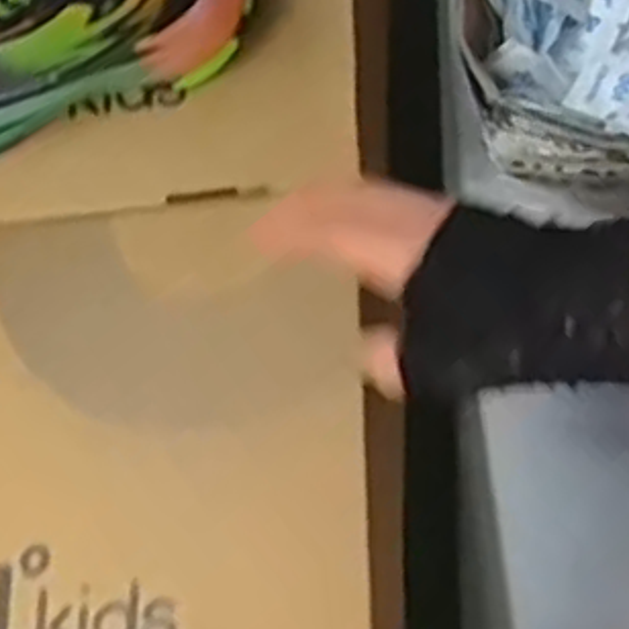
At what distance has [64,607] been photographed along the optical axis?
516 millimetres

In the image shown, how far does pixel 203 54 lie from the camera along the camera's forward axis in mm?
542

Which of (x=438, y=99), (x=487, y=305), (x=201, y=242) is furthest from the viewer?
(x=438, y=99)

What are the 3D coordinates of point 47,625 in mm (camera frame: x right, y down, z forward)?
(-108, 126, 516)

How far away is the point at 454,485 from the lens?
0.577 metres

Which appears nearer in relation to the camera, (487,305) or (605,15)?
(487,305)

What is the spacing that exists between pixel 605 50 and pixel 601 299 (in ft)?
0.660

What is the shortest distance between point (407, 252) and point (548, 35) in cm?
21.0

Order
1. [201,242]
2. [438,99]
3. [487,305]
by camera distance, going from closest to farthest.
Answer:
[487,305] < [201,242] < [438,99]

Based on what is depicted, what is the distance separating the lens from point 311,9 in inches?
22.12

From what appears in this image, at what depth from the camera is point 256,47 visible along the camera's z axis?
1.856 ft

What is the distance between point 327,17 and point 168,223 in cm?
12.4

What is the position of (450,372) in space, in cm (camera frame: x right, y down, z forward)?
(4.9, 2.1, 42.5)

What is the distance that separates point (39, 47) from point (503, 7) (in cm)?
22.4

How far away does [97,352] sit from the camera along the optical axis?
0.552 metres

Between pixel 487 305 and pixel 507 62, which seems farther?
pixel 507 62

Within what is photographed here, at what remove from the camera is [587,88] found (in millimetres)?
555

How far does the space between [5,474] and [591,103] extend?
0.314m

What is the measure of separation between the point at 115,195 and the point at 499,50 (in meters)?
0.197

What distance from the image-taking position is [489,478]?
0.592 meters

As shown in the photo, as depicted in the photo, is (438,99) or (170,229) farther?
(438,99)

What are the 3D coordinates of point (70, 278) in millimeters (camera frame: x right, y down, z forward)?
(-112, -17, 563)
